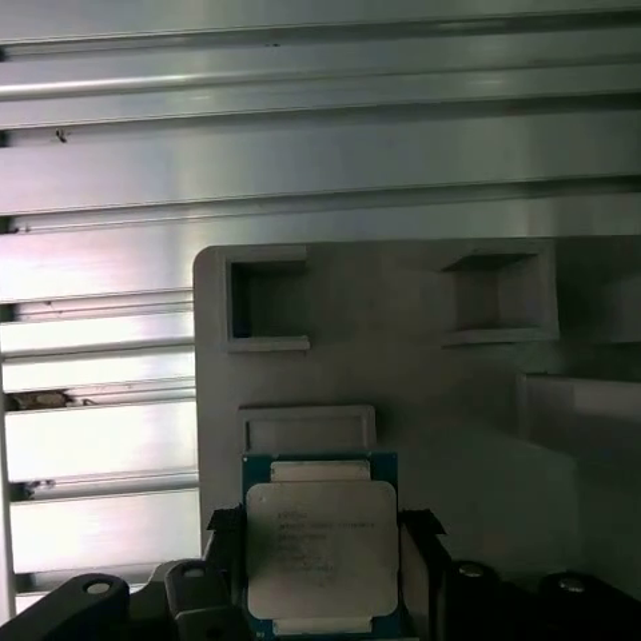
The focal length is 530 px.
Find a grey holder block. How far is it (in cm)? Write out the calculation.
Location: (274, 430)
Edge pixels: (244, 431), (374, 428)
Apparent size = sqrt((374 - 244)**2 + (431 - 428)**2) = 130 px
Actual size ~ 5.4 cm
Distance from the camera = focal length * actual size / apparent size = 530 * 5.4 / 130 = 22.0 cm
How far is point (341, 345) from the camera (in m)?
0.23
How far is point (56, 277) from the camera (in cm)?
23.6
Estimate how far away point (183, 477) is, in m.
0.23
